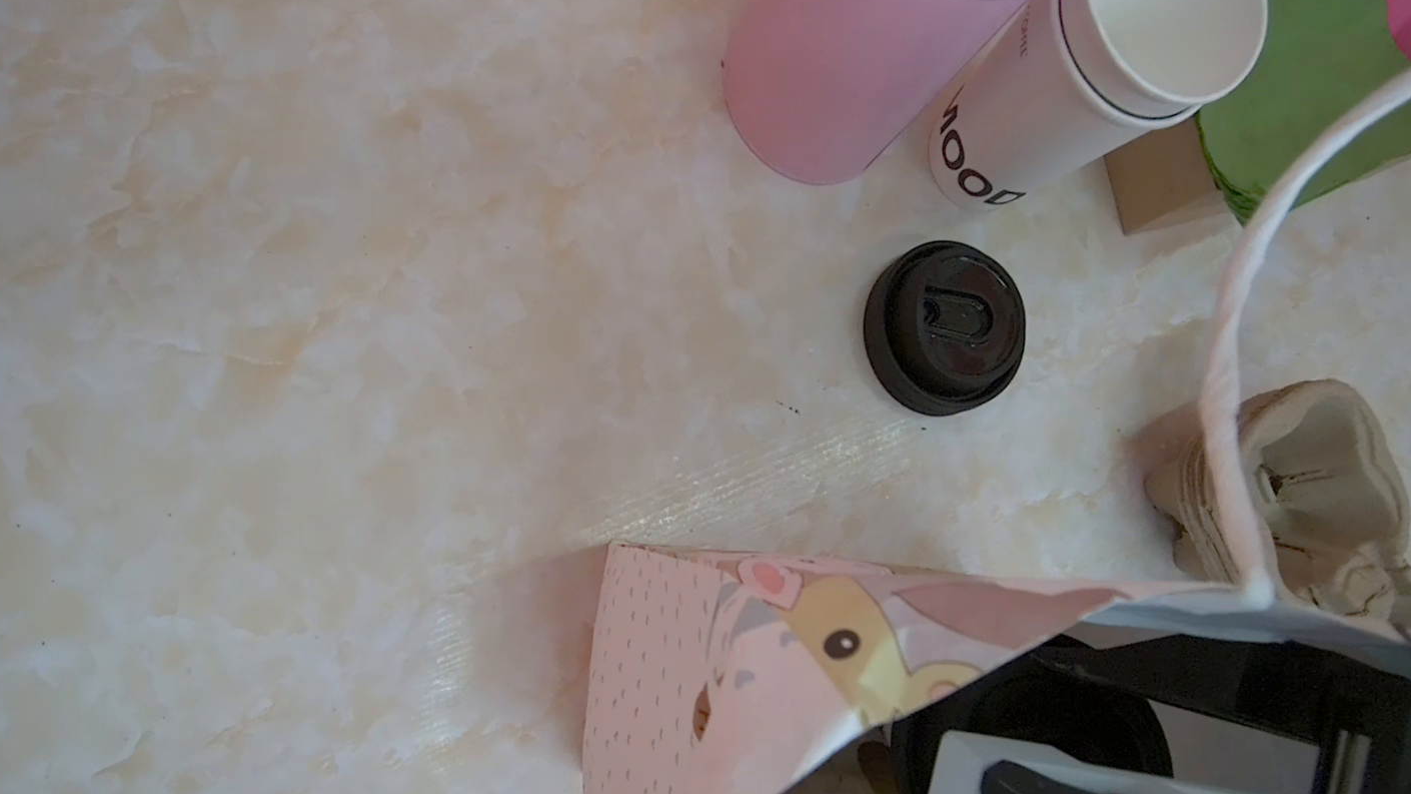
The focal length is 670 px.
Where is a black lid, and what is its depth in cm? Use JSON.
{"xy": [943, 303], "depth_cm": 36.3}
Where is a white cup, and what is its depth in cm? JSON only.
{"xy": [1136, 37], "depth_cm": 27.4}
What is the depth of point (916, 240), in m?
0.39
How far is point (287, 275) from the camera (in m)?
0.33
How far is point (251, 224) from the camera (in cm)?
32.7
